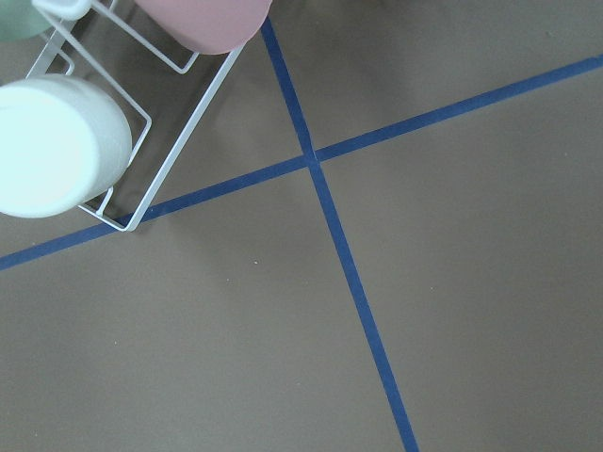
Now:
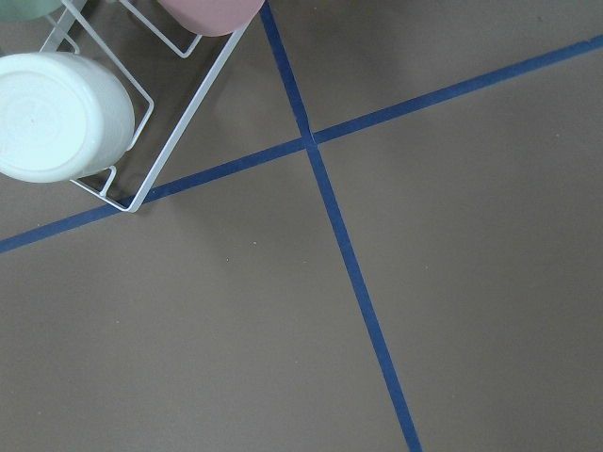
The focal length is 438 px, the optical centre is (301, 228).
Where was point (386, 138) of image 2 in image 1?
[390, 156]
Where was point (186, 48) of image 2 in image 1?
[183, 64]
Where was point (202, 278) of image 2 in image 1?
[201, 298]
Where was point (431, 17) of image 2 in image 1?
[437, 31]
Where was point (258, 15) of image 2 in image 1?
[258, 31]
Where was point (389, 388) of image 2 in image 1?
[392, 411]
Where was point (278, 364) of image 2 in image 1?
[279, 387]
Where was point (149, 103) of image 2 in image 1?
[146, 118]
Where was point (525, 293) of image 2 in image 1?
[531, 314]
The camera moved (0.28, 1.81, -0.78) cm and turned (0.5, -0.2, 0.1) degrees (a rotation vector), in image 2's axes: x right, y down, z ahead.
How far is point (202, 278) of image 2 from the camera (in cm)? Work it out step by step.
Match in image 1: (201, 298)
Lens distortion: small
Without the rotation = (201, 298) rotated by (-0.5, 0.2, -0.1) degrees = (203, 302)
Shift in y = 302 − 278 = 24 px
Pixels from centre = 302 − 228 = 74 px
Depth = (focal length × move down − pixels from centre × move ahead) / shift = (438 × 1.81 − 74 × (-0.78)) / 24 = (792.78 − (-57.72)) / 24 = 850.5 / 24 = 35.4 cm
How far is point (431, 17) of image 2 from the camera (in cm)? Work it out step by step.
Match in image 1: (437, 31)
Lens distortion: small
Without the rotation = (437, 31) rotated by (-0.5, 0.2, -0.1) degrees = (438, 35)
Shift in y = 35 − 17 = 18 px
Pixels from centre = 35 − 228 = -193 px
Depth = (focal length × move down − pixels from centre × move ahead) / shift = (438 × 1.81 − (-193) × (-0.78)) / 18 = (792.78 − 150.54) / 18 = 642.24 / 18 = 35.7 cm
